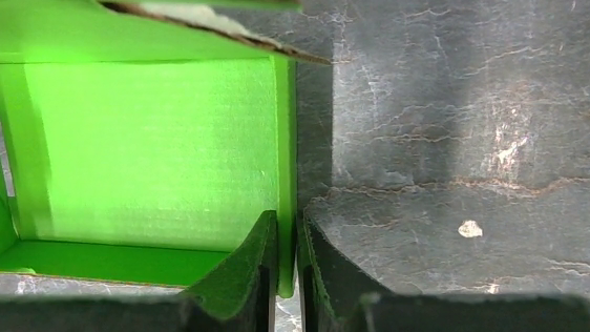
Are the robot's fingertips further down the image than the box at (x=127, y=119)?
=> Yes.
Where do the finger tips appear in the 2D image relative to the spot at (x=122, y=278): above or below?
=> Above.
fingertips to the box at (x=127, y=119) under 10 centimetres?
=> Yes.
